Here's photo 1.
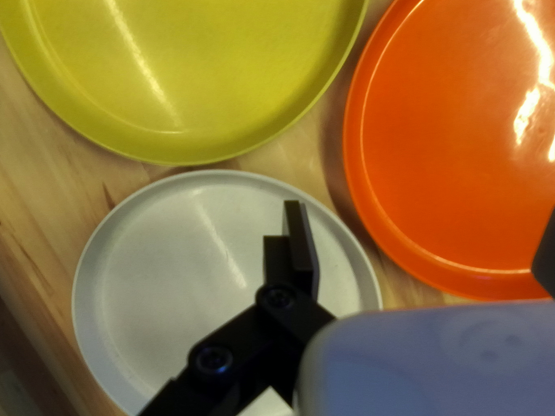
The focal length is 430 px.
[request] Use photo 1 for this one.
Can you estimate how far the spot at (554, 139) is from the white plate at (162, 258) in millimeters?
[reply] 303
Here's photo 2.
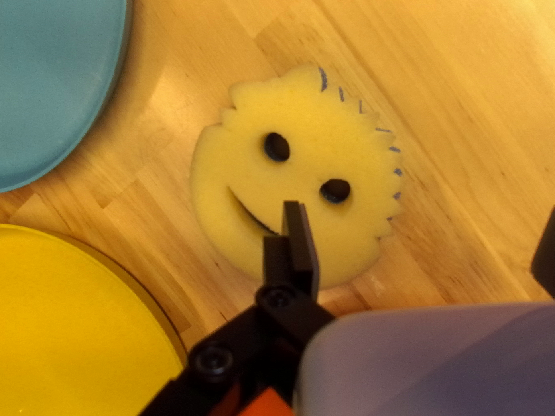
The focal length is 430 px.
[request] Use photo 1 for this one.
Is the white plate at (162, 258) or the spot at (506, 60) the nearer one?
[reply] spot at (506, 60)
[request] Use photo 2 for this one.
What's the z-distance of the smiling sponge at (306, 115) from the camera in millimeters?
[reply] 201
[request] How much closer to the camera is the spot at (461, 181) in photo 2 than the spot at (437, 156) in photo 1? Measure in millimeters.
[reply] 101
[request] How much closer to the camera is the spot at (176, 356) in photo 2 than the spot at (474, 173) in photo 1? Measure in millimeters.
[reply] 64
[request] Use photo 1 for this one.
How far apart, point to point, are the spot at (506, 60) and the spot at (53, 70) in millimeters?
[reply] 316
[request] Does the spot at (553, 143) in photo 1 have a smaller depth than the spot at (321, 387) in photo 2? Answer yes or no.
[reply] No
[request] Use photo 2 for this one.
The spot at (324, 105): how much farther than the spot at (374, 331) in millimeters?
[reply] 123
